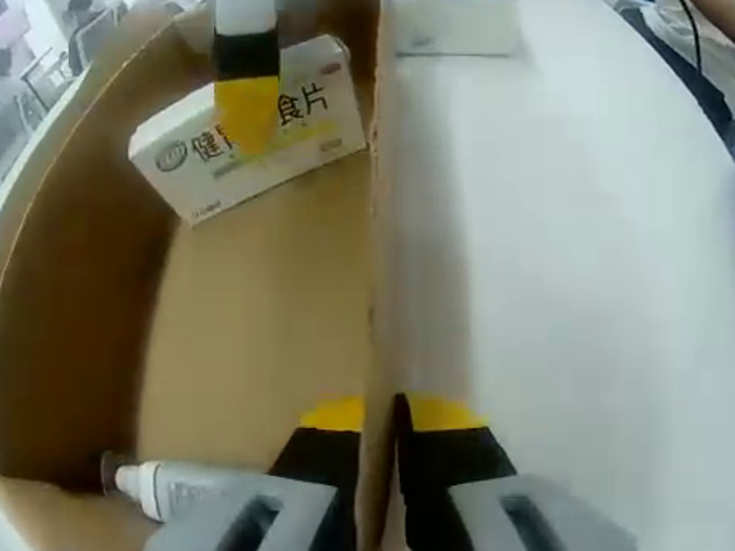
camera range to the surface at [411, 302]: 0.15 metres
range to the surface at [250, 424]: 0.13 metres
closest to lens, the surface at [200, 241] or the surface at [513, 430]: The surface at [513, 430]
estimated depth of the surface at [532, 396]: 0.12 metres
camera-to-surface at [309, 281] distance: 0.15 metres
